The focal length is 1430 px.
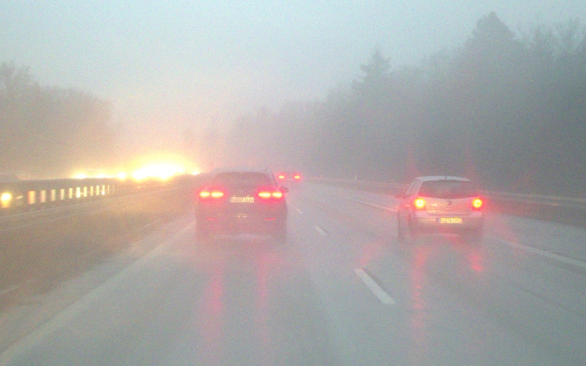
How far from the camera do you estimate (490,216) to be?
29643mm

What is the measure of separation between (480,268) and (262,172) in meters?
5.28

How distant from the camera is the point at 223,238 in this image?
2746 cm

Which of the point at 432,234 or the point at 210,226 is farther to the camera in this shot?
the point at 432,234

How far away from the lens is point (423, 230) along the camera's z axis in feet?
97.0

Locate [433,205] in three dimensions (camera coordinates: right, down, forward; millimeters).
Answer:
(2925, 458, 29569)

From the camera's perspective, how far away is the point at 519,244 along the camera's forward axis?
2941 centimetres

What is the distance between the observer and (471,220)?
29.5m

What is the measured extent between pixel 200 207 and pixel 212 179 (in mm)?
598

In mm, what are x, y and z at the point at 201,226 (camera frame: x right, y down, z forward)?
(-1775, 838, 27465)

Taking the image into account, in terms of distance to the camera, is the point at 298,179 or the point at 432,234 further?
the point at 432,234

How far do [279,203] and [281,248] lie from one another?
0.88m

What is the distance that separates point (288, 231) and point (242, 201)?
106 centimetres

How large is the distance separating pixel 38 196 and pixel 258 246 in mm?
4337

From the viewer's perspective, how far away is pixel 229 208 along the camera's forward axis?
2741cm

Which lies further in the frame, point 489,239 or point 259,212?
point 489,239

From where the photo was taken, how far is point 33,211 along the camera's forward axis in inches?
988

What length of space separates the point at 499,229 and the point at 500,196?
2.32ft

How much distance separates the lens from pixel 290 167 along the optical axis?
27573mm

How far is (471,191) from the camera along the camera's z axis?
29629mm

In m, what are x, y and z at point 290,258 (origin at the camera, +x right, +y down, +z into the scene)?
(-0.06, 1.46, 27.68)
